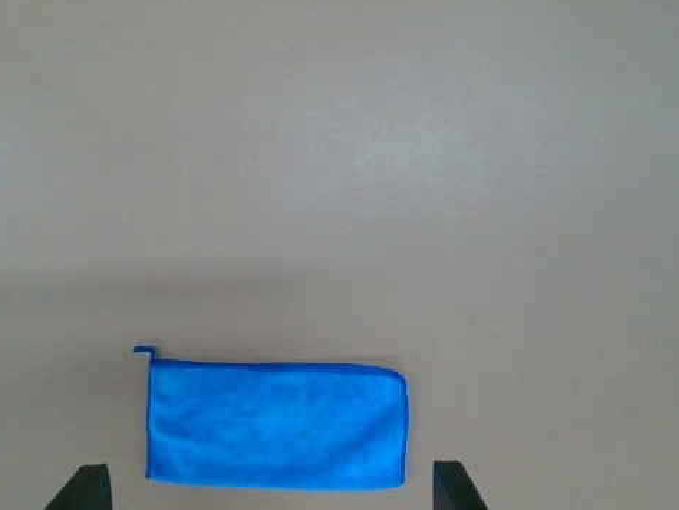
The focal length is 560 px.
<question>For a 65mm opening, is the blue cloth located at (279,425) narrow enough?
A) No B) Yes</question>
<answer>A</answer>
